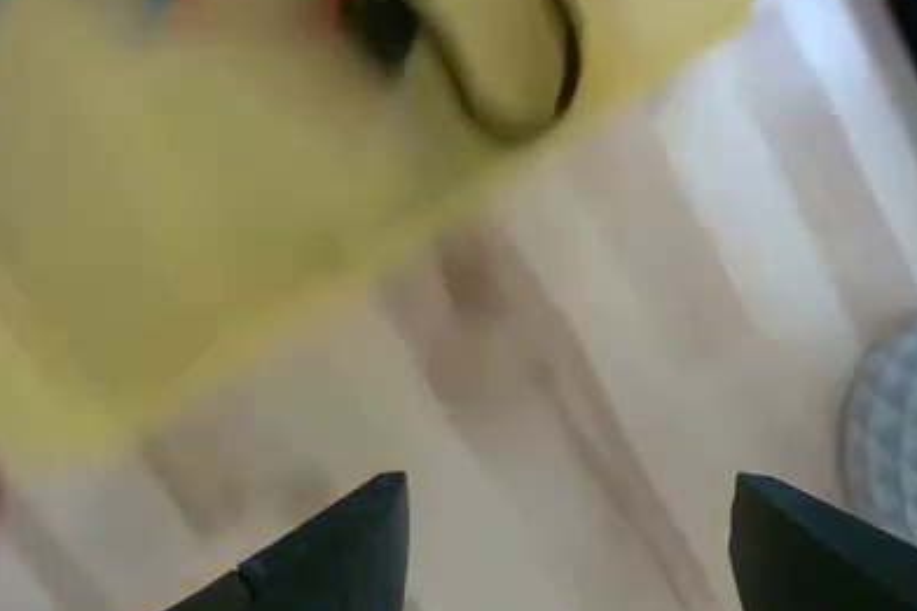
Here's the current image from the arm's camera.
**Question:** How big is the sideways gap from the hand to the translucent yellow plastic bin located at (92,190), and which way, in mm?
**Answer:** left by 141mm

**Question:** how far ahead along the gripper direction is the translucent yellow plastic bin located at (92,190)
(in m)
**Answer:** 0.143m

